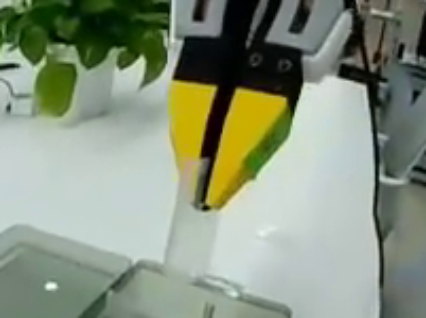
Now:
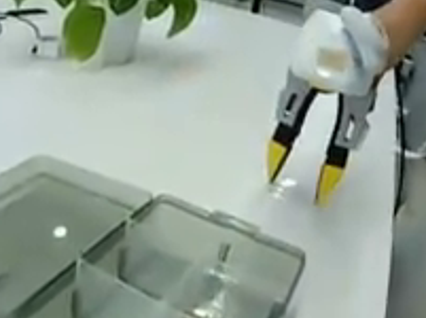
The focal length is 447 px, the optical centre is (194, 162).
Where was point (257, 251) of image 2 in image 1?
[242, 311]
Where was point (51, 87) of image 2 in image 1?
[26, 148]
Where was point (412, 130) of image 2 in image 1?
[393, 156]
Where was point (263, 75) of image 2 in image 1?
hidden
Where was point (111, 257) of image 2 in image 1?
out of view
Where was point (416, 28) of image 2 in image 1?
moved
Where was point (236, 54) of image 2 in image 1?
hidden
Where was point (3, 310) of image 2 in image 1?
out of view
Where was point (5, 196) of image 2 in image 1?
out of view
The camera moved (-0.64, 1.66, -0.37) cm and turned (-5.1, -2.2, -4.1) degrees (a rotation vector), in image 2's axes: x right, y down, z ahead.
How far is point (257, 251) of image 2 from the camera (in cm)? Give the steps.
In image 1: (242, 311)
Lens distortion: too large to triangulate
Depth ≈ 30.1 cm
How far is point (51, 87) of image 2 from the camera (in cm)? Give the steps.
In image 1: (26, 148)
Lens distortion: too large to triangulate
Depth ≈ 59.0 cm
